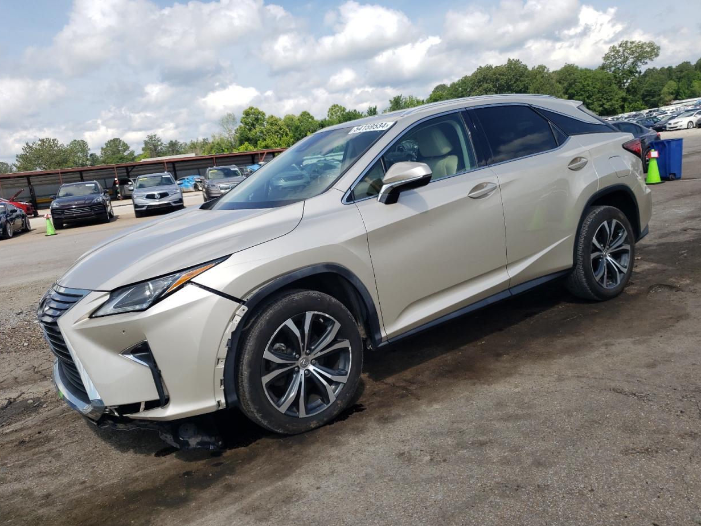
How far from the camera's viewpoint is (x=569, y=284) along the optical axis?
4.88 metres

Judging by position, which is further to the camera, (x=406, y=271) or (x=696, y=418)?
(x=406, y=271)

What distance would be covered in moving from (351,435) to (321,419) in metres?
0.20

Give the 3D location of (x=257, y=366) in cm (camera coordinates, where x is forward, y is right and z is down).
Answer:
(304, -49, 54)

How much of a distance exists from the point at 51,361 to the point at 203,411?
305 centimetres

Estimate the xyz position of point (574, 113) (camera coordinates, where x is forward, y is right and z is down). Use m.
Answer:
(4.99, 1.94, -1.29)

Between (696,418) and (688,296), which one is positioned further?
(688,296)

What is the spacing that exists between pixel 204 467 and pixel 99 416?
0.62 metres

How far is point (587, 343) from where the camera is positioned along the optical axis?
423 centimetres

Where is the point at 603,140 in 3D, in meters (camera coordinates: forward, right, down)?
(4.93, 2.16, -1.04)

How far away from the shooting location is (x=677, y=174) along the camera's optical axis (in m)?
13.7

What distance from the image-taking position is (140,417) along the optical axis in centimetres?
295

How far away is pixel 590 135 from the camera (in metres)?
4.92

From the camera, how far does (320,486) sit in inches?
110

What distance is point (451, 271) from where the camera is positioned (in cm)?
383

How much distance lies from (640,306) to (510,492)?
9.84ft

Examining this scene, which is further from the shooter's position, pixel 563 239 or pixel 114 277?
pixel 563 239

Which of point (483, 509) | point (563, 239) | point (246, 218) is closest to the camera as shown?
point (483, 509)

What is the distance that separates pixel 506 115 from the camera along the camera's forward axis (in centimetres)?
450

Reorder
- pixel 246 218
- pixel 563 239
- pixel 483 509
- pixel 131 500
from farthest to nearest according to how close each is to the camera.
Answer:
pixel 563 239, pixel 246 218, pixel 131 500, pixel 483 509

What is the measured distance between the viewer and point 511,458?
9.20 feet

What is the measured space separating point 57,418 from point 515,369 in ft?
10.5

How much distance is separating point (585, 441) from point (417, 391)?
3.71ft
